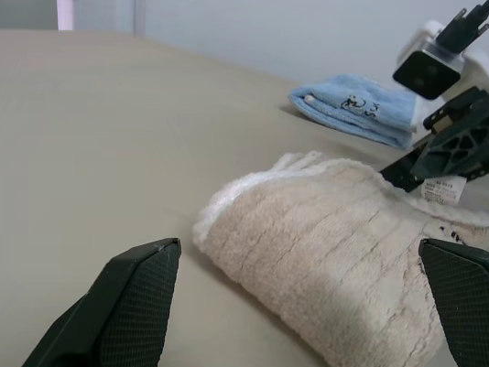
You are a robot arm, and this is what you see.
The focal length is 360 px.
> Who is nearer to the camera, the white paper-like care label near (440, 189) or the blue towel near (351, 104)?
the white paper-like care label
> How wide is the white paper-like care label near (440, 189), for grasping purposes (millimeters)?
around 18 millimeters
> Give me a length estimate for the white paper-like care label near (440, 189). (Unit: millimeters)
around 27 millimeters
